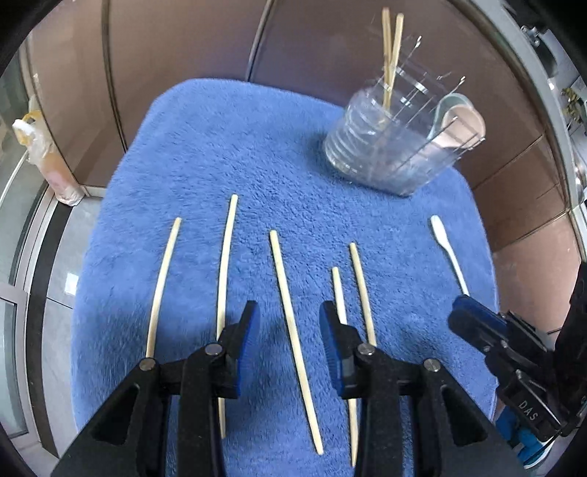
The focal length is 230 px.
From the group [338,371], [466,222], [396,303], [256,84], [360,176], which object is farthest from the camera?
[466,222]

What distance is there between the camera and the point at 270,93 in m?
0.264

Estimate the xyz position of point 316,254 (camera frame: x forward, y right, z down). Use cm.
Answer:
(19.4, 2.2, 0.6)

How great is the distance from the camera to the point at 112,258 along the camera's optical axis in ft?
0.447

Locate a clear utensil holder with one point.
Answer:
(389,154)

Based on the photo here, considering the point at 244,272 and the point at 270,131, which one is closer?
the point at 244,272

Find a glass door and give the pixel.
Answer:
[17,258]

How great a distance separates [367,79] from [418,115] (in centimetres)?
16.1

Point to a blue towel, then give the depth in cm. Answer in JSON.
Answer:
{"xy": [228, 147], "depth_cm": 20.7}

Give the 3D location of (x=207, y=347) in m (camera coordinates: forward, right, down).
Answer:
(0.080, -0.033, 0.040)

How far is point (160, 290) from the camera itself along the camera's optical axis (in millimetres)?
141

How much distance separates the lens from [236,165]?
0.202m

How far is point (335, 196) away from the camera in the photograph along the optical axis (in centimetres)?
22.5

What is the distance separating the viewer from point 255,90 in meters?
0.259

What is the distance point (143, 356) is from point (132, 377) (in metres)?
0.084

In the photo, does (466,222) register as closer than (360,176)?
No

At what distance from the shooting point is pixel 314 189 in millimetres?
220

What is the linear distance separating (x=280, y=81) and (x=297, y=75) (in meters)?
0.028

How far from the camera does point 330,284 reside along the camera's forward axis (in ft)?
0.613

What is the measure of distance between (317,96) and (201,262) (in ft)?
0.984
